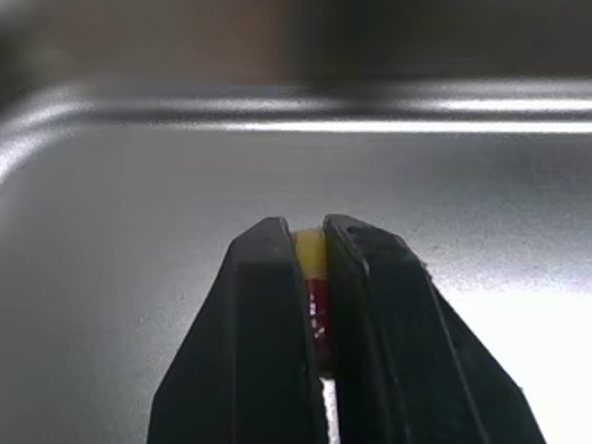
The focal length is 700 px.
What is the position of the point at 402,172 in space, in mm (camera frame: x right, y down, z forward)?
(17, -8, 114)

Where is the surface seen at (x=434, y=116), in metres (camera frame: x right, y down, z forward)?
(0.023, -0.017, 0.117)

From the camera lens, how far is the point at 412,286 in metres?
0.076

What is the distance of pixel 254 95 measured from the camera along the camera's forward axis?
12.0cm

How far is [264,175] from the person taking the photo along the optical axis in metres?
0.115

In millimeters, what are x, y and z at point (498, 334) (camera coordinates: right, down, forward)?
(28, 16, 101)

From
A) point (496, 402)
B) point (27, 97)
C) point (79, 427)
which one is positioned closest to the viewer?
point (496, 402)

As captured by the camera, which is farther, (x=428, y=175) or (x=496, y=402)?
(x=428, y=175)

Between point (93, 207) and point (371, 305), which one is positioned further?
point (93, 207)

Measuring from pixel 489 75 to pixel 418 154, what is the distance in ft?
0.057

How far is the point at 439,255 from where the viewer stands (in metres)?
0.107

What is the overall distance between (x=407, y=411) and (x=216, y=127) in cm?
6.9

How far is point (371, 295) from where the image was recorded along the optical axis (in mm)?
75

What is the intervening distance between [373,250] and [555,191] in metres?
0.041

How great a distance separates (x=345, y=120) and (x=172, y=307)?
42 millimetres

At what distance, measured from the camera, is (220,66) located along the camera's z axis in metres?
0.119

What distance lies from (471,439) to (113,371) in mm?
57

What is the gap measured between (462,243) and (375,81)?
0.031 metres

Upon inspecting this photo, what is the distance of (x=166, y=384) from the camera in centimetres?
6.8

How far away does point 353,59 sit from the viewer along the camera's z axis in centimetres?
11.6

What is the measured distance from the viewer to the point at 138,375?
3.99 inches

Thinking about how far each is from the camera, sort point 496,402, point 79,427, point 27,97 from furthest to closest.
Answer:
point 27,97, point 79,427, point 496,402

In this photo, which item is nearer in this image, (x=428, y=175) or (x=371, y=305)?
(x=371, y=305)
